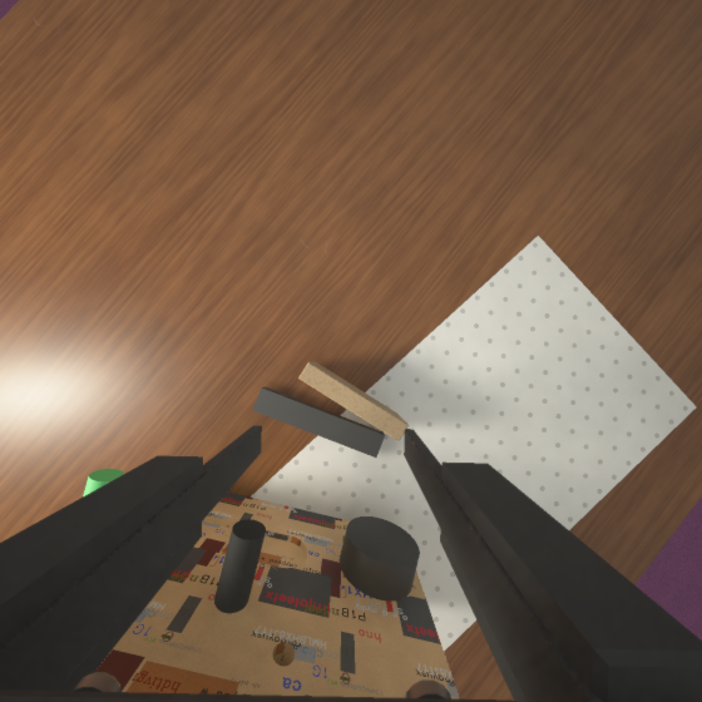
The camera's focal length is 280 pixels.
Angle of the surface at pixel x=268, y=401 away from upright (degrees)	90°
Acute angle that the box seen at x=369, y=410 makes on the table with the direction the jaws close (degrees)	31°
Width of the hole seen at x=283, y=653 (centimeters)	1 centimetre
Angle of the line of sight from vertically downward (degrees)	2°
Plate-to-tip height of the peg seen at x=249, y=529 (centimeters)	3 centimetres
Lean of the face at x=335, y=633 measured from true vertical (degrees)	0°
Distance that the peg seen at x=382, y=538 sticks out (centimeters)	2 centimetres
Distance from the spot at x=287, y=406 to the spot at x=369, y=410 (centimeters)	7 centimetres
